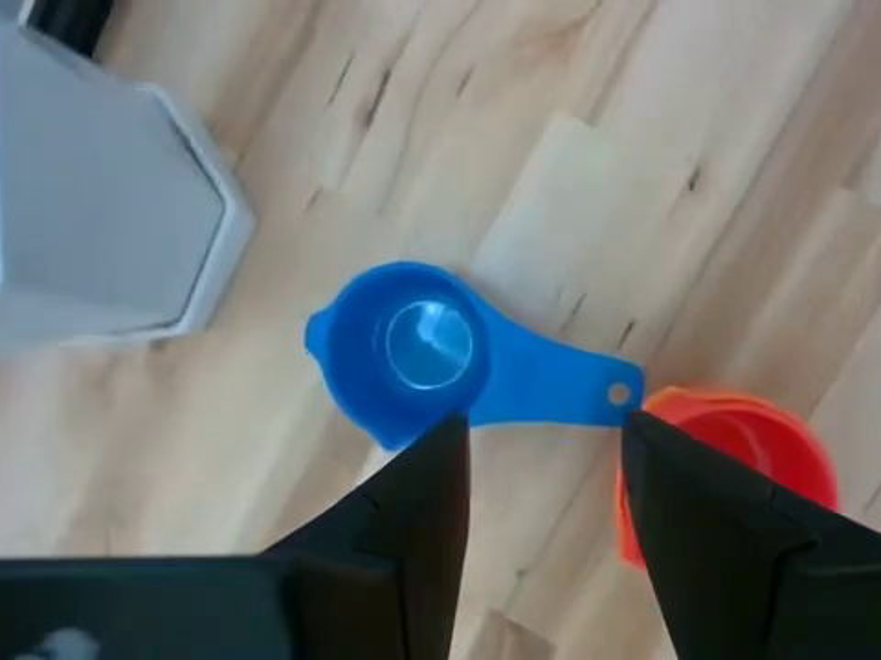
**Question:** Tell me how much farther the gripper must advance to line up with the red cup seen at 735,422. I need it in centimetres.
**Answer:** 11.9 cm

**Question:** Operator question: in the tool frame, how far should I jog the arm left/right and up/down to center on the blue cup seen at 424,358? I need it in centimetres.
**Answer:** left: 4.2 cm, down: 5.4 cm

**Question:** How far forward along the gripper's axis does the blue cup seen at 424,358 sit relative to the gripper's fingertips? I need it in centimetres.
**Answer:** 17.1 cm

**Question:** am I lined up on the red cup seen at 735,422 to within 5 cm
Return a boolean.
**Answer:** false

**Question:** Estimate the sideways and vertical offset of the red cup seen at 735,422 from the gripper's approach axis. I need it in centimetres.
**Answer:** right: 9.0 cm, down: 6.1 cm

